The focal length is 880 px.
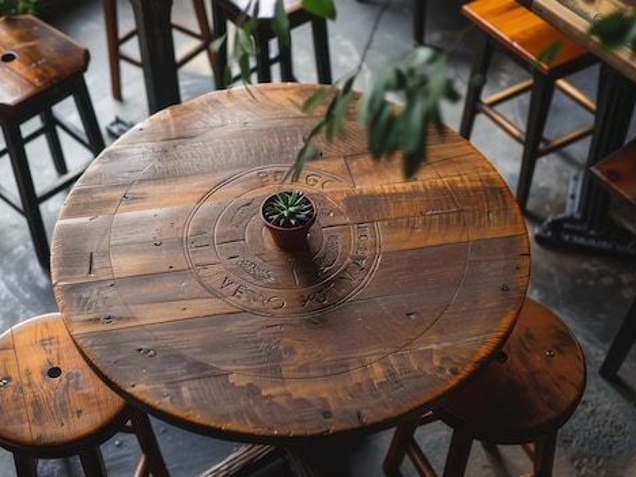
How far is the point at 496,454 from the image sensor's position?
292 cm

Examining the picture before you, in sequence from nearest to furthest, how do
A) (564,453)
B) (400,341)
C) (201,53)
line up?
(400,341) < (564,453) < (201,53)

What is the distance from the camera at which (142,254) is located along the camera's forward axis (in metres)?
2.17

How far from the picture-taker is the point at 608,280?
3432 millimetres

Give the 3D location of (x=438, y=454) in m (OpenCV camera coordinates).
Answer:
(0.40, 0.72, 2.94)

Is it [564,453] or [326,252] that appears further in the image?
[564,453]

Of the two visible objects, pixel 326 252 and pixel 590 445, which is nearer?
pixel 326 252

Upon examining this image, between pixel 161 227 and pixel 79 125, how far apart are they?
2015 millimetres

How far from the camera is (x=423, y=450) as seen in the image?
2.96 m

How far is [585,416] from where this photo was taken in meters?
3.04

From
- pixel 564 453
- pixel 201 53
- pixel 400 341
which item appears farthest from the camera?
pixel 201 53

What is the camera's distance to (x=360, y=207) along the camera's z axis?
7.51 ft

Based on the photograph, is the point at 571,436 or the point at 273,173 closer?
the point at 273,173

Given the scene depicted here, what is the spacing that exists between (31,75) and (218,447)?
147 centimetres

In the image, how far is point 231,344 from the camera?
1.98 meters

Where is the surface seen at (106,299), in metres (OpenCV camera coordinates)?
(-0.50, 0.15, 2.07)

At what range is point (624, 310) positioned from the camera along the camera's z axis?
334cm

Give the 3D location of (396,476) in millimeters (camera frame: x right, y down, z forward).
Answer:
(253, 772, 2872)

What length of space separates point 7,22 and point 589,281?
96.5 inches

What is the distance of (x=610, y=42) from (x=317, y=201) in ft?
3.85

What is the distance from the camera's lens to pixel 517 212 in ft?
7.42

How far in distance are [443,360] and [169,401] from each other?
60 centimetres

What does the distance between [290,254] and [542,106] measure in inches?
58.5
